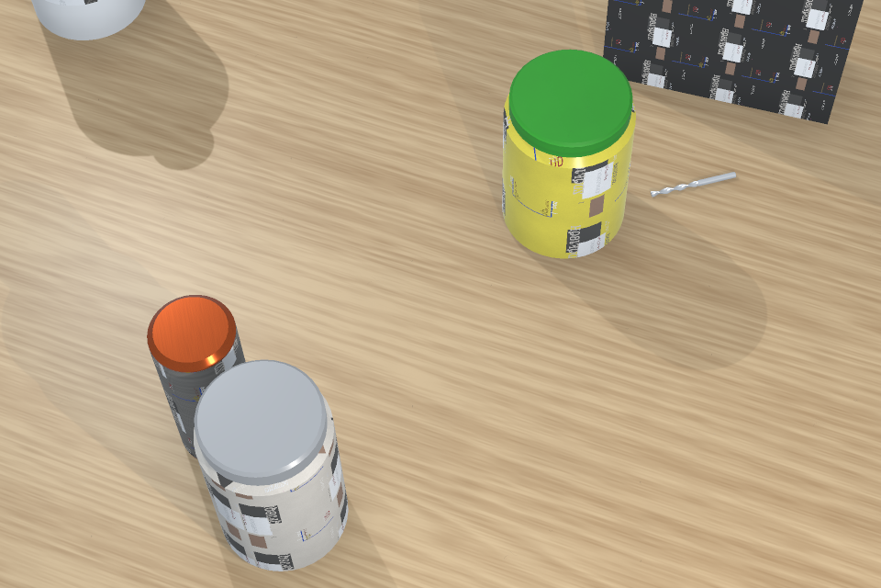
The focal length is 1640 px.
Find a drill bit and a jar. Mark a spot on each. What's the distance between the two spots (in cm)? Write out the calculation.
Drill bit: at (696, 184), depth ≈ 117.4 cm
Jar: at (272, 464), depth ≈ 91.7 cm
Difference across the image ≈ 32.8 cm
Depth difference = 117.4 − 91.7 = 25.7 cm
Total distance = √(difference across the image² + depth difference²) = √(32.8² + 25.7²) = 41.7 cm
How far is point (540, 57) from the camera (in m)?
1.071
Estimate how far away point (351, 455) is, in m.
1.073
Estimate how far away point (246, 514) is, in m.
0.954
